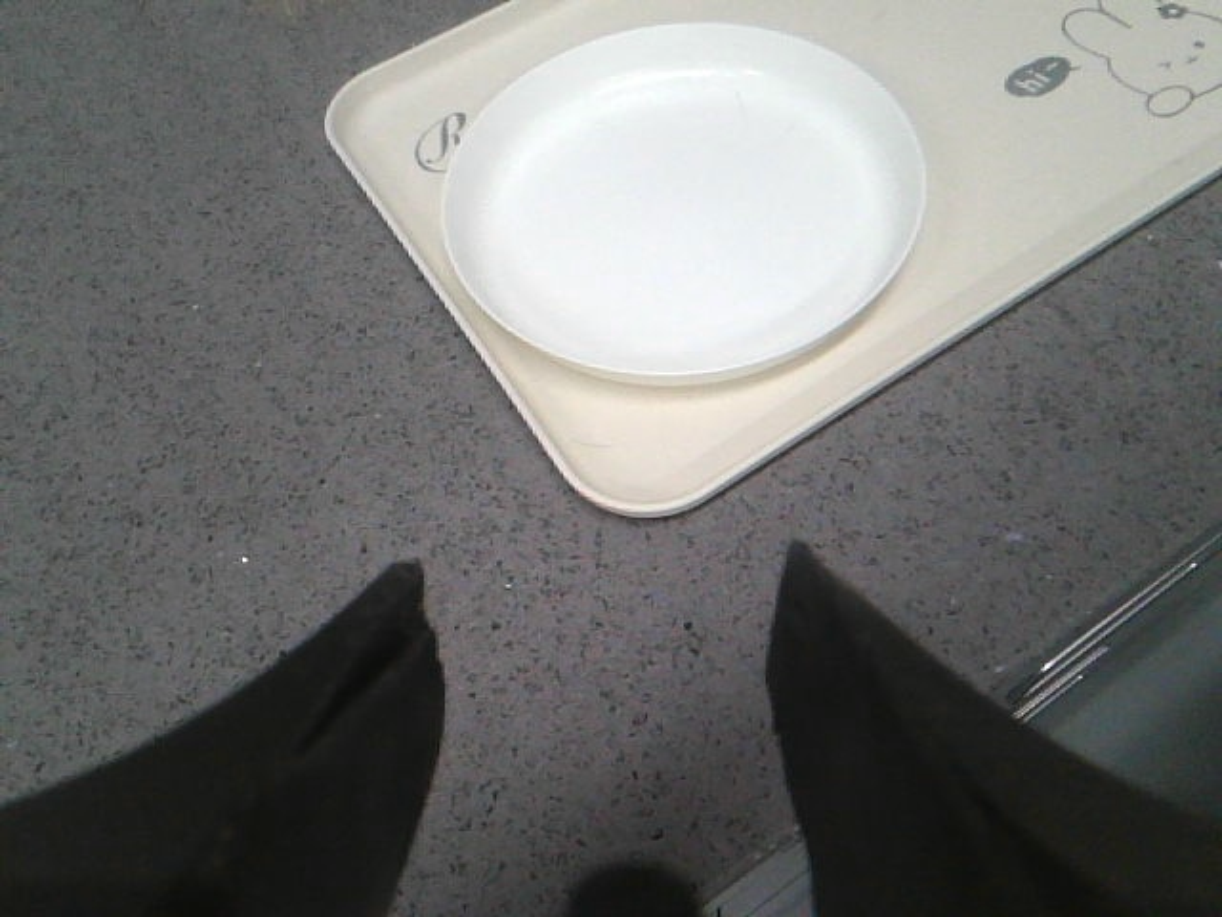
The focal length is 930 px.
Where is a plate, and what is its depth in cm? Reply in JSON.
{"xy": [676, 201], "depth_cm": 37.6}
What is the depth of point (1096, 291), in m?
0.334
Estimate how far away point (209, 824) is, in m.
0.064
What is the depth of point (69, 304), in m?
0.390
